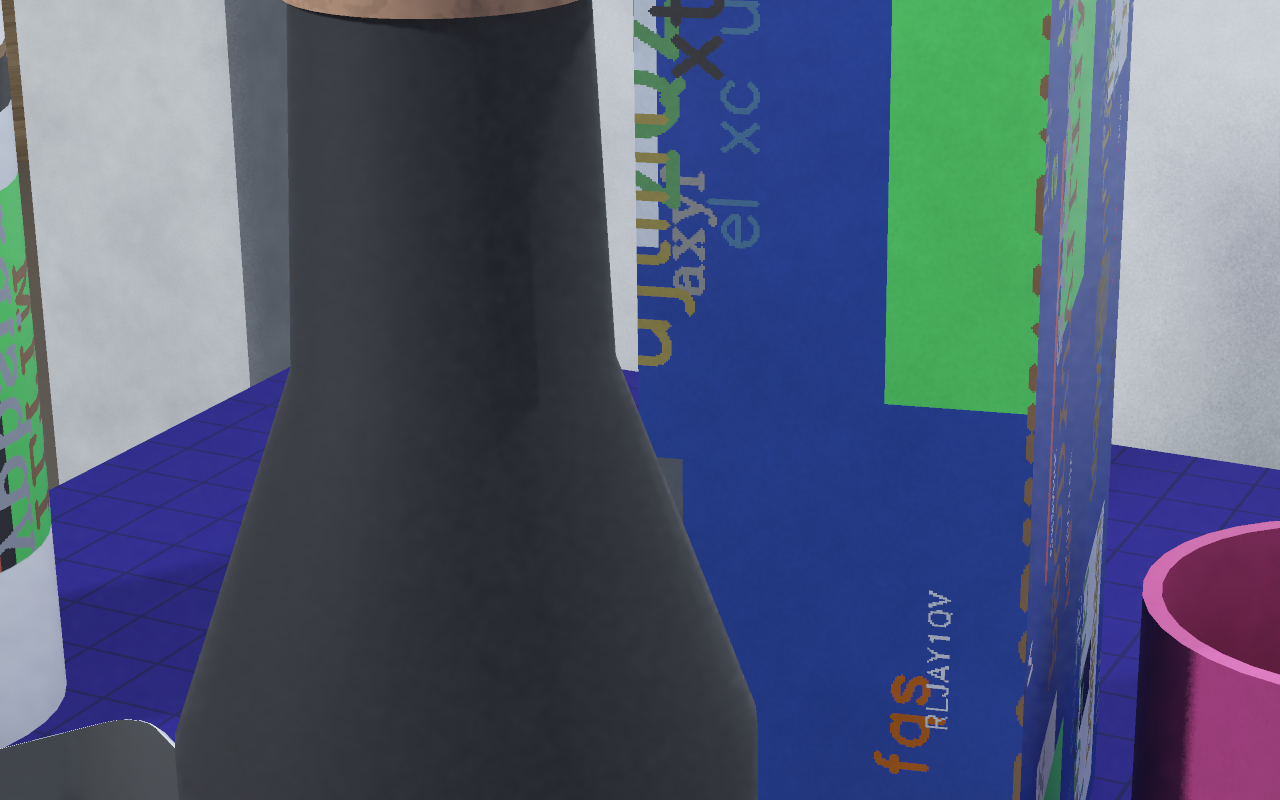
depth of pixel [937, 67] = 35 cm
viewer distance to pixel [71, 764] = 54 cm
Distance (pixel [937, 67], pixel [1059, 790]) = 16 cm
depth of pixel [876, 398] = 37 cm
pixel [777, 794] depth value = 39 cm
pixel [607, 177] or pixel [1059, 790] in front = pixel [1059, 790]
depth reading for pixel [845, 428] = 37 cm
